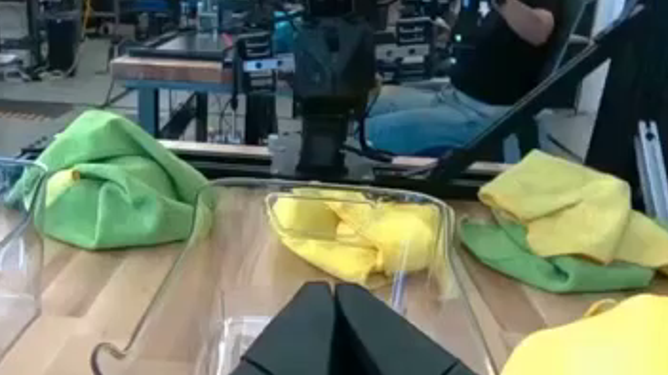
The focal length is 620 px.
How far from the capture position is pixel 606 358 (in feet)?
1.109

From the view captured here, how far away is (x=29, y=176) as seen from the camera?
1.954 ft

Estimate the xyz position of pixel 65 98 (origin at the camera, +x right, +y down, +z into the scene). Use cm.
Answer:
(-182.7, -60.8, 406.1)

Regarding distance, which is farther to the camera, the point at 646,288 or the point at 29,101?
the point at 29,101

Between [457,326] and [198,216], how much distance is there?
0.272 meters

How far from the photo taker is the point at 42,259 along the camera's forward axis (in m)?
0.516

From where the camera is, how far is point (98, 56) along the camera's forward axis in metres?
4.518

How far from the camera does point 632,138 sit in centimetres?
74.6

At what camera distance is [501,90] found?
2.139 metres

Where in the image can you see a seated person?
[518,21]

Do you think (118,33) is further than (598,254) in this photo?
Yes

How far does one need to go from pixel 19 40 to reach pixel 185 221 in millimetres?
4524

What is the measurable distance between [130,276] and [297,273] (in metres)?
0.143

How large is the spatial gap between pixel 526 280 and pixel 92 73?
4624mm

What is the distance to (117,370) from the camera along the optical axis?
15.04 inches

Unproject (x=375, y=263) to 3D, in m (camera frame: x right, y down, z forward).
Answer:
(0.036, 0.068, 0.550)

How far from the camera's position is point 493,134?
0.748m

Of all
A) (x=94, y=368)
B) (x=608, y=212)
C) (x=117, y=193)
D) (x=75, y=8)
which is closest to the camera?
(x=94, y=368)
